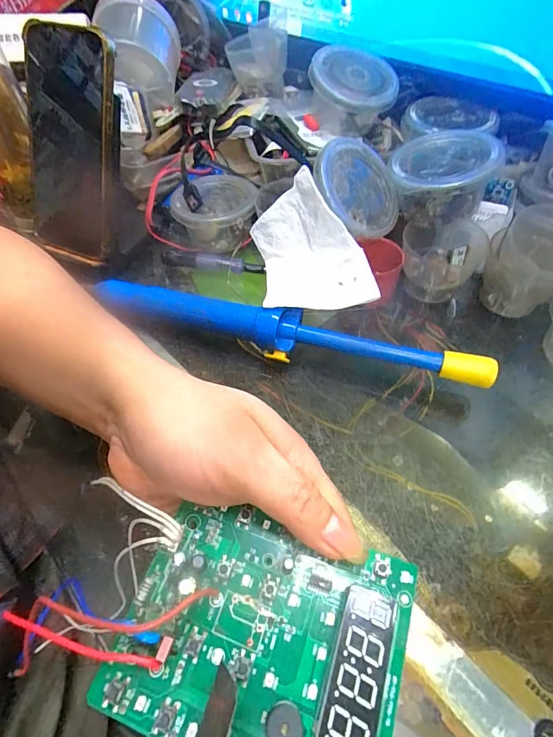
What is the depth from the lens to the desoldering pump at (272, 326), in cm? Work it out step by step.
Opposite edges: (94, 288), (497, 377)
Actual size across the view ≈ 30.0 cm
Size in pixels = √((497 - 94)² + (377 - 288)²) = 413 px
Focal length ≈ 390 px
Distance from the camera = focal length × actual size / size in pixels = 390 × 30.0 / 413 = 28.3 cm
